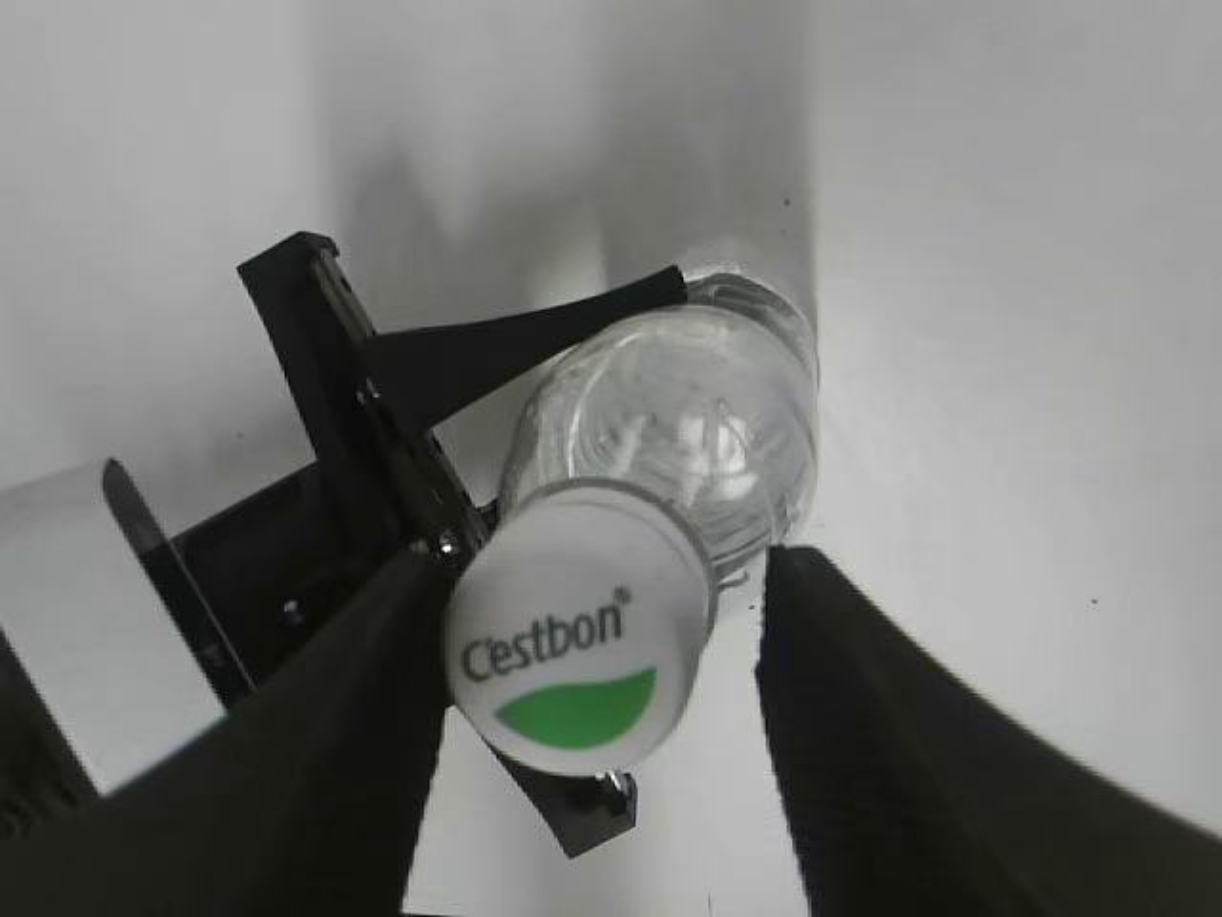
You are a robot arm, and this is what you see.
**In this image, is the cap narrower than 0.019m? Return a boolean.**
false

